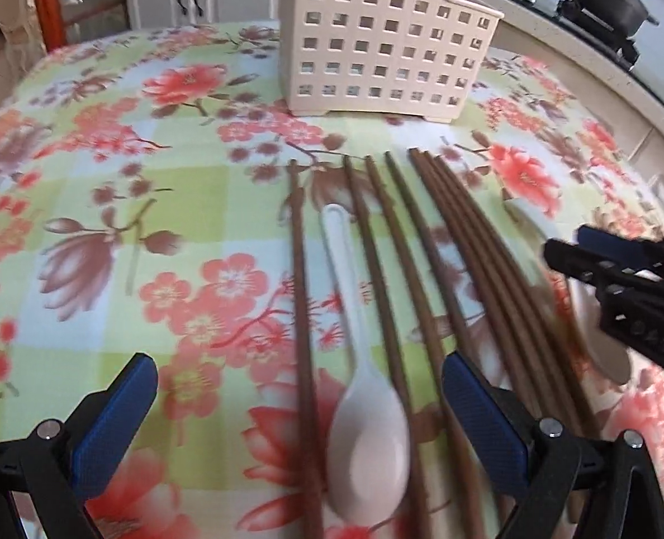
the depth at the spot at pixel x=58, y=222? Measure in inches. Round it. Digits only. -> 6
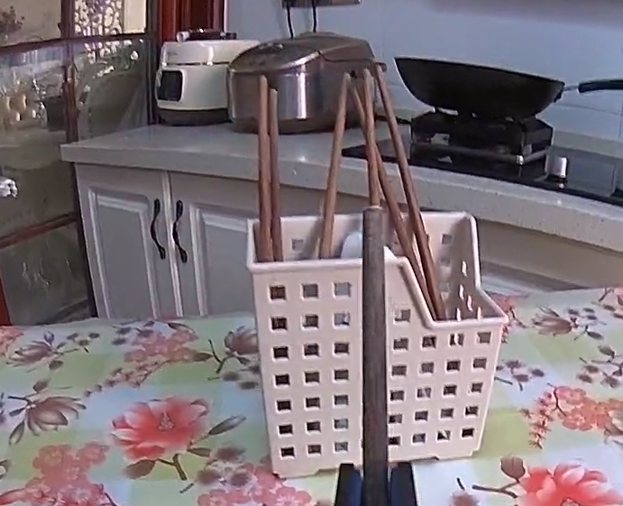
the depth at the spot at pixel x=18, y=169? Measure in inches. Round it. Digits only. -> 53
